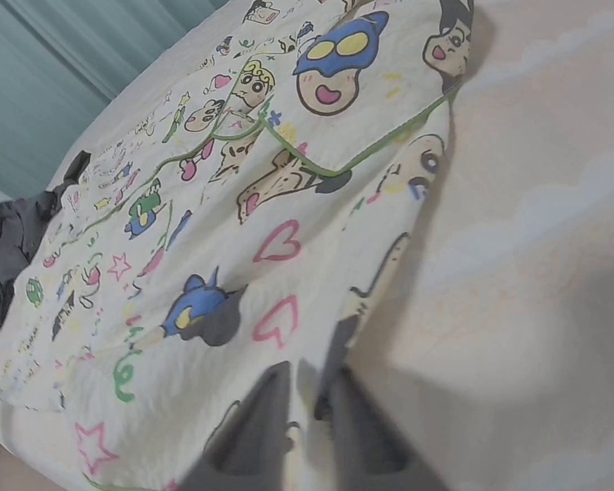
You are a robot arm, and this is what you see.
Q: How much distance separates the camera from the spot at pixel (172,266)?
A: It's about 13.9 cm away.
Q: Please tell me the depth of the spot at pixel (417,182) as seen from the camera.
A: Roughly 10.1 cm from the viewpoint.
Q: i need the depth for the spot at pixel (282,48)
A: Looks like 23.3 cm.
